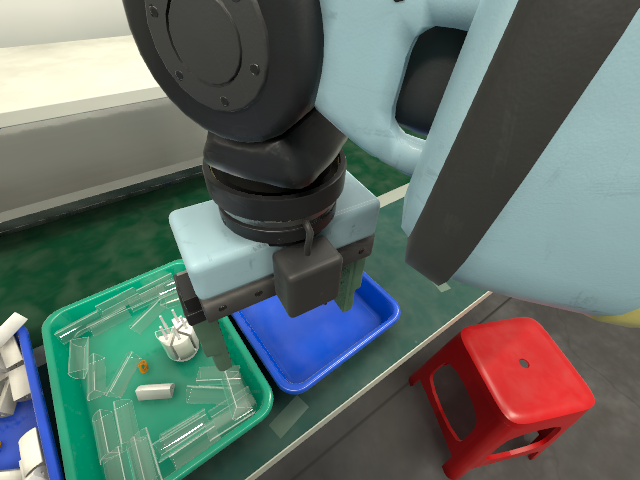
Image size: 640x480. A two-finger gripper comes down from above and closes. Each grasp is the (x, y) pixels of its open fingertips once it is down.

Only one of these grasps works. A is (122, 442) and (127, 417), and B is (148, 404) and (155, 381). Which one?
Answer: B

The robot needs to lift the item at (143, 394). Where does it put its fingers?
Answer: [[127, 389], [184, 391]]

